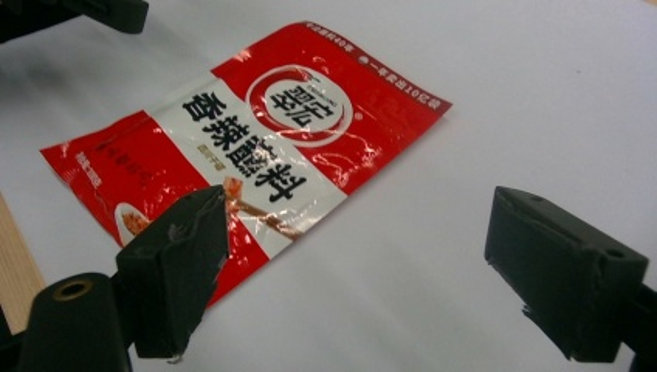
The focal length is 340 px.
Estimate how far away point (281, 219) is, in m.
0.194
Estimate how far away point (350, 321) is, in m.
0.174
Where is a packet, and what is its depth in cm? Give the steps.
Pixel: (285, 126)
Endpoints: (114, 236), (360, 50)
Size in the image = √((360 - 114)² + (236 - 50)²) = 308 px
Actual size ≈ 21.7 cm
Distance = focal length × actual size / size in the image = 340 × 21.7 / 308 = 24.0 cm
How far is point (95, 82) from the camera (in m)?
0.266
